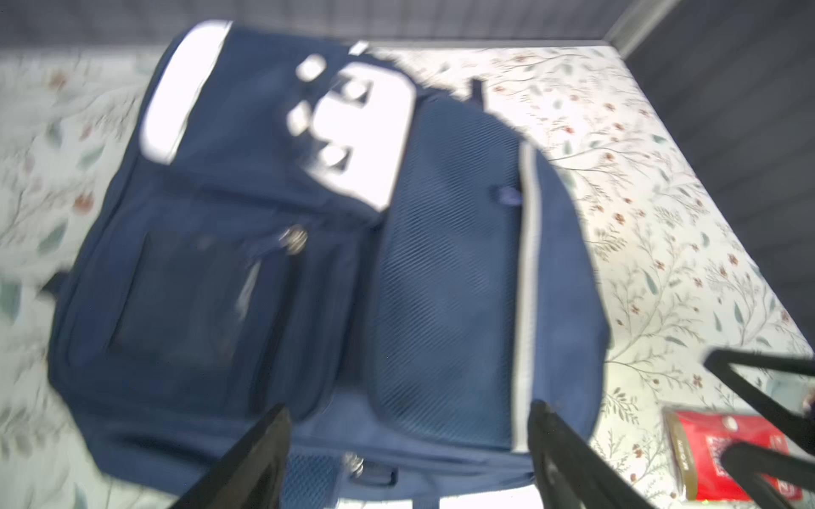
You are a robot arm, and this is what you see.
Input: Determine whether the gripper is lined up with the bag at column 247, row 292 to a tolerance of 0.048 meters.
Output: nope
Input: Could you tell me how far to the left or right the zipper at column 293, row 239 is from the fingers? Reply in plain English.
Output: Laterally, the zipper at column 293, row 239 lies away from the gripper tips by 0.075 meters left.
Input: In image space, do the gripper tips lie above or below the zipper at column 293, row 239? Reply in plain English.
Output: The gripper tips appear below the zipper at column 293, row 239 in the image.
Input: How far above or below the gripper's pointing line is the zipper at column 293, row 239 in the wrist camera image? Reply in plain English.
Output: The end-effector-frame vertical offset from the gripper line to the zipper at column 293, row 239 comes out to 0.010 meters up.
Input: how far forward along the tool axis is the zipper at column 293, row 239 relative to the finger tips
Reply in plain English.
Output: Moving straight along its axis, the tool tip reaches the level of the zipper at column 293, row 239 after 0.116 meters.
